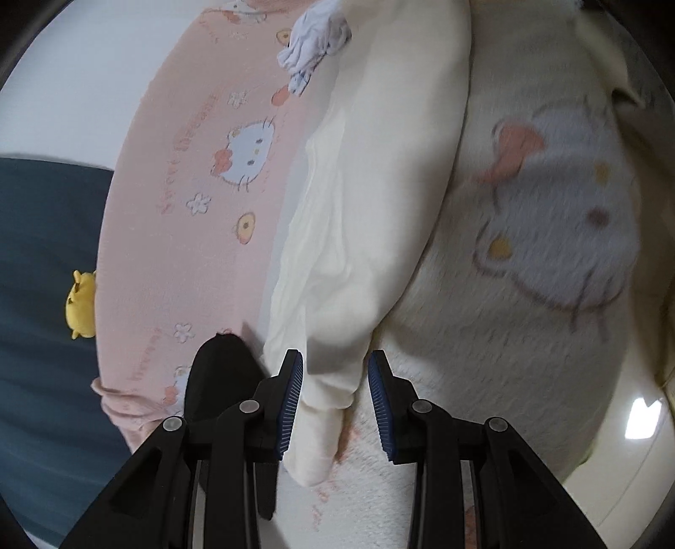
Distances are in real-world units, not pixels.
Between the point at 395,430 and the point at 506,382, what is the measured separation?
58 mm

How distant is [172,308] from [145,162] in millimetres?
364

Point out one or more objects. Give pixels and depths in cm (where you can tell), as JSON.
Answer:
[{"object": "cream garment", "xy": [379, 190]}, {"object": "bed", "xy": [160, 203], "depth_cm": 48.3}]

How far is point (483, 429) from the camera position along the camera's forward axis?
2.37 inches

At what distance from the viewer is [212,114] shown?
0.48 m

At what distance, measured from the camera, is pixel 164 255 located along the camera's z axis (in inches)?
20.06

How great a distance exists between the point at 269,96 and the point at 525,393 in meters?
0.70

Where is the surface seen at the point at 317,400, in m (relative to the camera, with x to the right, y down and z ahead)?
(-0.011, 0.068, 0.144)

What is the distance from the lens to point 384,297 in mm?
140

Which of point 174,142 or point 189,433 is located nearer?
point 189,433

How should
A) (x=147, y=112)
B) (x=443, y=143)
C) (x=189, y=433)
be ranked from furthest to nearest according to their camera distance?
(x=147, y=112), (x=443, y=143), (x=189, y=433)

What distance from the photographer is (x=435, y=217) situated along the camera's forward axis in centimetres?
13.0

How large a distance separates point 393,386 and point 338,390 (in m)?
0.07

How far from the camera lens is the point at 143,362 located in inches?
20.41

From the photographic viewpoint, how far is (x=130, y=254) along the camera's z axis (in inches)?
18.40

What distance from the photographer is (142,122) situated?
40.3cm

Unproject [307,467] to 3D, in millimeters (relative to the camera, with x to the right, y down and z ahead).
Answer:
(-20, 125, 146)

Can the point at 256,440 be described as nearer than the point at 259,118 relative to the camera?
Yes
